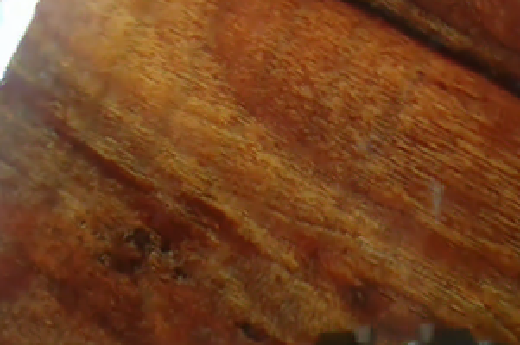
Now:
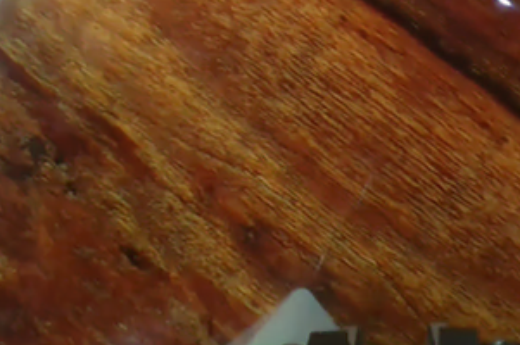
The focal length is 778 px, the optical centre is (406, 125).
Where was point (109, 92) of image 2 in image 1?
[204, 176]
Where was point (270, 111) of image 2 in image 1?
[361, 173]
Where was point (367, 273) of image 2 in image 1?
[476, 316]
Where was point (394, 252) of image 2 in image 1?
[501, 292]
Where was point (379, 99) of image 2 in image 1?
[466, 146]
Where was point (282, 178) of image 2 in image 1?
[382, 236]
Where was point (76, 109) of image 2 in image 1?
[175, 197]
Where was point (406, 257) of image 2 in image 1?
[514, 296]
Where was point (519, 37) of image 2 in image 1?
out of view
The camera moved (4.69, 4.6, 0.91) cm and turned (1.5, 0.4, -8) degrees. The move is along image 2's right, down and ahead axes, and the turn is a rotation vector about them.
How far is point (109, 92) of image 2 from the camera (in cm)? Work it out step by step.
Same point in image 1: (204, 176)
Lens distortion: small
With the camera's turn undone = (204, 176) rotated by (-1.5, -0.4, 8) degrees = (191, 167)
Shift in x = 191 - 109 = 82 px
Pixels from centre = 191 - 406 = -215 px
Depth = (focal length * move right - pixels from centre * move ahead) / shift = (778 * 4.69 - (-215) * 0.91) / 82 = (3648.82 - (-195.65)) / 82 = 3844.47 / 82 = 46.9 cm
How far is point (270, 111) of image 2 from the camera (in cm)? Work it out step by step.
Same point in image 1: (361, 173)
Lens distortion: small
With the camera's turn undone = (361, 173) rotated by (-1.5, -0.4, 8) degrees = (348, 186)
Shift in x = 348 - 270 = 78 px
Pixels from centre = 348 - 406 = -58 px
Depth = (focal length * move right - pixels from centre * move ahead) / shift = (778 * 4.69 - (-58) * 0.91) / 78 = (3648.82 - (-52.78)) / 78 = 3701.6 / 78 = 47.5 cm
